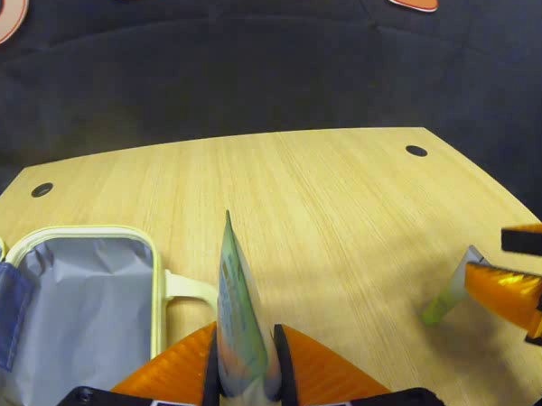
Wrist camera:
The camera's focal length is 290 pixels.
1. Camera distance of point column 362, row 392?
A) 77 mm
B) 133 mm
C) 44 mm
A
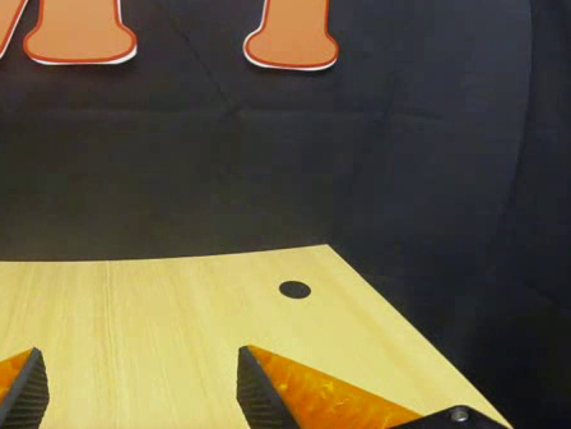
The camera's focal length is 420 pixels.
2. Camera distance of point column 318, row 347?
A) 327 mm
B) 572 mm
B
